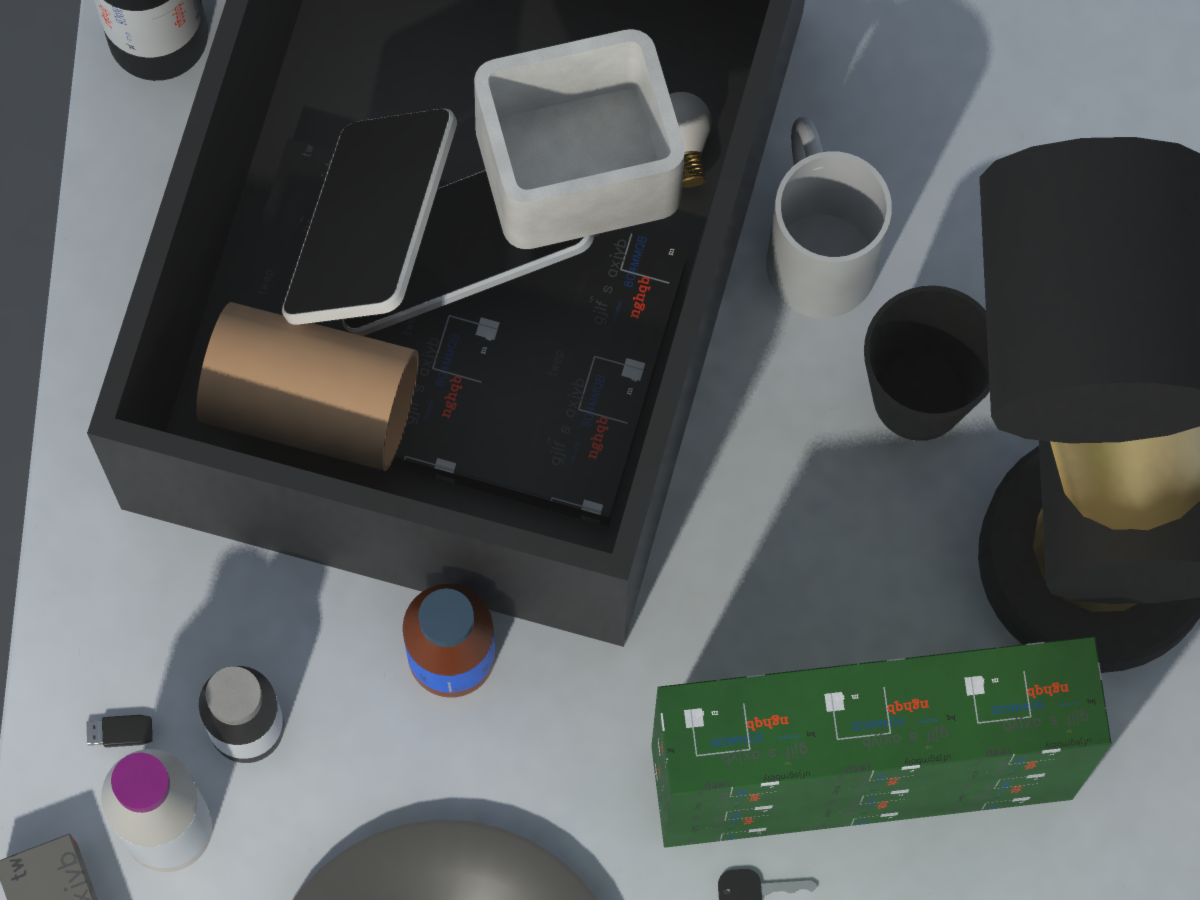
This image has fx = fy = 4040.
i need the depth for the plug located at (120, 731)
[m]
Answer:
I'd estimate 2.28 m.
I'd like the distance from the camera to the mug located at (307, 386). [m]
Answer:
Estimated at 2.21 m.
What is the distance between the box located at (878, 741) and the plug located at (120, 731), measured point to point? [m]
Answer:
Looks like 0.45 m.
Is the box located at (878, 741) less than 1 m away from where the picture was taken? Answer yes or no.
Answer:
No.
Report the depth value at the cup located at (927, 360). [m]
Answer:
Depth: 2.35 m.
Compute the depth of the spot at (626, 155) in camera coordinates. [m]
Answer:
It's about 2.27 m away.
